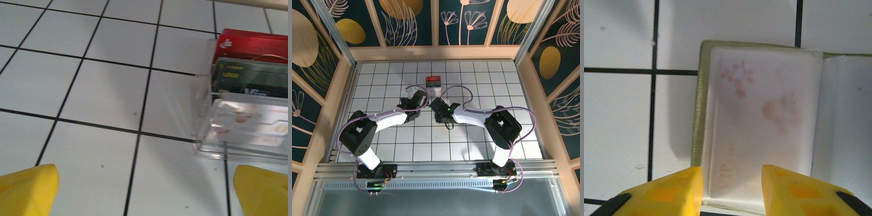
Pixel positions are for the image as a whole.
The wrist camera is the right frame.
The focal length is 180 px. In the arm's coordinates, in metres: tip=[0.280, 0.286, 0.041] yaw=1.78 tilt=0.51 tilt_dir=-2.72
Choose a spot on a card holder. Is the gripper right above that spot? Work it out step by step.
Card holder: pixel (697, 112)
Spot straight below the gripper: (734, 166)
Offset right in the image ~ -0.025 m
Offset up in the image ~ 0.034 m
Image right, in the arm's axes = (cos(yaw), sin(yaw)) = (cos(1.78), sin(1.78)) = (-0.208, 0.978)
Image up, in the arm's axes = (-sin(yaw), cos(yaw)) = (-0.978, -0.208)
Move = offset right * image right + offset up * image up = -0.025 * (-0.208, 0.978) + 0.034 * (-0.978, -0.208) = (-0.028, -0.032) m
New position = tip + move = (0.280, 0.286) + (-0.028, -0.032) = (0.252, 0.254) m
Distance to move = sqrt((-0.028)**2 + (-0.032)**2) = 0.043 m
Lined up (within 0.02 m)? 0.043 >= 0.02, so no
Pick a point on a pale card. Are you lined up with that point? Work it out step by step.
Pale card: pixel (764, 112)
Spot straight below the gripper: (734, 166)
Offset right in the image ~ 0.019 m
Offset up in the image ~ 0.033 m
Image right, in the arm's axes = (cos(yaw), sin(yaw)) = (cos(1.78), sin(1.78)) = (-0.208, 0.978)
Image up, in the arm's axes = (-sin(yaw), cos(yaw)) = (-0.978, -0.208)
Move = offset right * image right + offset up * image up = 0.019 * (-0.208, 0.978) + 0.033 * (-0.978, -0.208) = (-0.036, 0.012) m
New position = tip + move = (0.280, 0.286) + (-0.036, 0.012) = (0.244, 0.298) m
Distance to move = sqrt((-0.036)**2 + 0.012**2) = 0.038 m
Lined up (within 0.02 m)? 0.038 >= 0.02, so no
